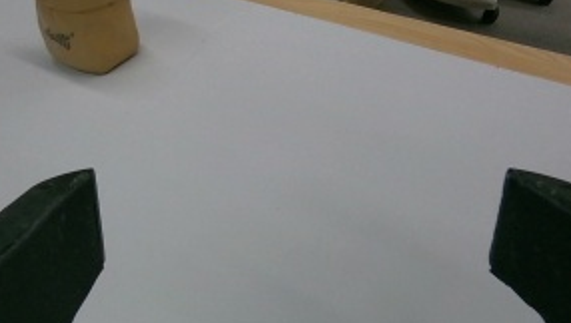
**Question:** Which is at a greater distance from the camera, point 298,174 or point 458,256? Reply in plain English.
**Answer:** I think point 298,174.

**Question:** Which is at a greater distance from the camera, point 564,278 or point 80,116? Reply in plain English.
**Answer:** I think point 80,116.

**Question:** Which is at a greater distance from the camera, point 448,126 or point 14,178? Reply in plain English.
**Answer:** I think point 448,126.

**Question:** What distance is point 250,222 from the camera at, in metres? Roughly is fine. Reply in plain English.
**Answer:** Approximately 0.25 m.

